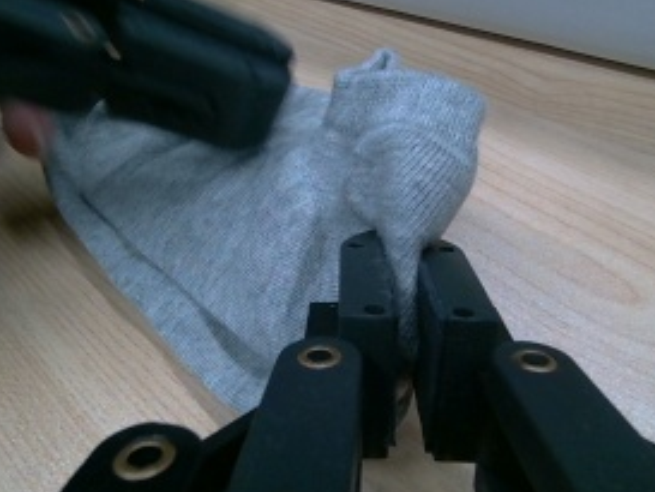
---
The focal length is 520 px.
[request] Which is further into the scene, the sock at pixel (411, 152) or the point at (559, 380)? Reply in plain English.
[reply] The sock at pixel (411, 152) is further.
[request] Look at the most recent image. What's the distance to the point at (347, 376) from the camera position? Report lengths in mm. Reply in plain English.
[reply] The point at (347, 376) sits about 64 mm away.
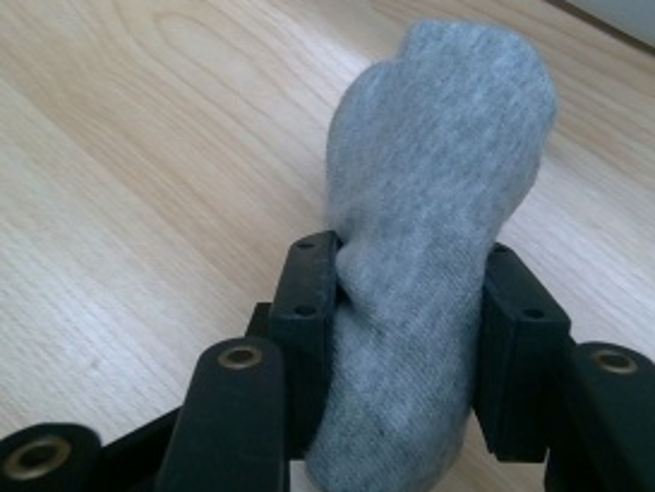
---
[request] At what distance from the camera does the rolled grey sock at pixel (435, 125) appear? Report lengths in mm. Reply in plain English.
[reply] Somewhere near 83 mm.
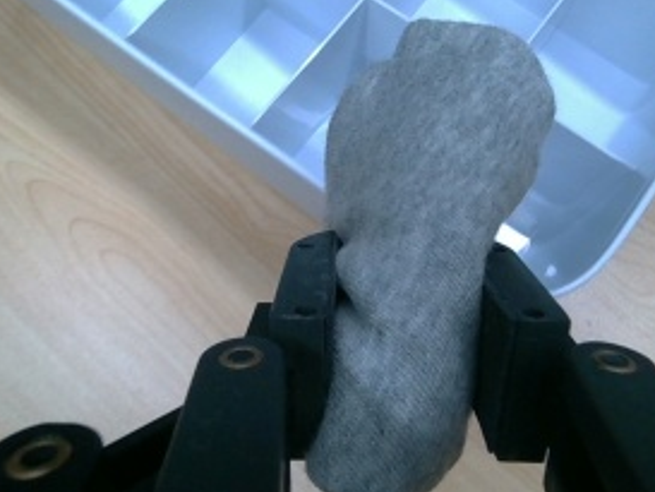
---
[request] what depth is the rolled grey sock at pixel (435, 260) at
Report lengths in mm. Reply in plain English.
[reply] 82 mm, roughly.
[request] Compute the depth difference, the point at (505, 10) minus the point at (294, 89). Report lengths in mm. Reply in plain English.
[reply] 57 mm more distance.
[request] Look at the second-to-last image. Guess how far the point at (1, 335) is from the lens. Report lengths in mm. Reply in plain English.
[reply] I'd say 143 mm.
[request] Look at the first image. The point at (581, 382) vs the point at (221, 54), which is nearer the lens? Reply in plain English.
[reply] It's the point at (581, 382).
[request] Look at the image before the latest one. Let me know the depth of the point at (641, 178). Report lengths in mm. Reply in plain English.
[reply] Roughly 139 mm.
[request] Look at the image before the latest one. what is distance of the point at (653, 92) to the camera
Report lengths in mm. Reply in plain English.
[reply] 145 mm or so.
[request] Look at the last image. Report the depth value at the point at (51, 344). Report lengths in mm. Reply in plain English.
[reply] 236 mm.
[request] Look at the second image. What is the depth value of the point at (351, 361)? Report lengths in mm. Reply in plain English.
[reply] Approximately 81 mm.
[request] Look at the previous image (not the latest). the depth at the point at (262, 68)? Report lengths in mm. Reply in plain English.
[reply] Roughly 159 mm.
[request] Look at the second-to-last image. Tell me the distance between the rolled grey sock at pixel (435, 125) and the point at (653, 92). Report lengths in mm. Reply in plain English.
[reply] Approximately 102 mm.
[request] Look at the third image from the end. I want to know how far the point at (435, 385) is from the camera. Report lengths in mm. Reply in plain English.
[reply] Estimated at 74 mm.
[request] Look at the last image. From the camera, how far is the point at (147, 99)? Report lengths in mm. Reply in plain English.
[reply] It's about 260 mm away.
